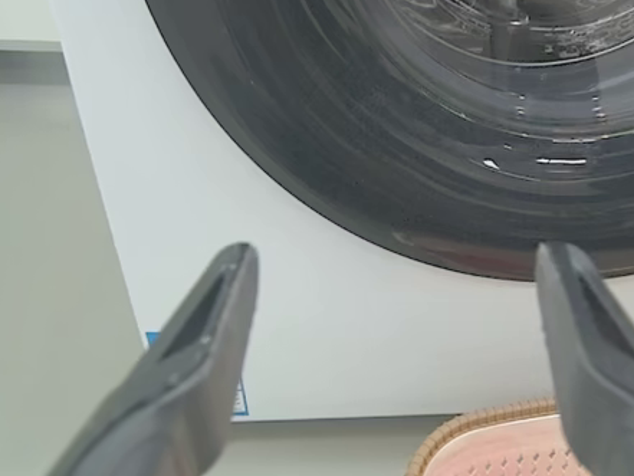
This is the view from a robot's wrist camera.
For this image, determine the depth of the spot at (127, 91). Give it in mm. 439 mm
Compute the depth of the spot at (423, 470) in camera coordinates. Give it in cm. 45.4 cm
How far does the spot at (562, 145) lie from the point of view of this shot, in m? 0.431 m
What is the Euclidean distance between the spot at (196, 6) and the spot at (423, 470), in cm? 31.5 cm
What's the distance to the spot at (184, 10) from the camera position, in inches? 15.0 in
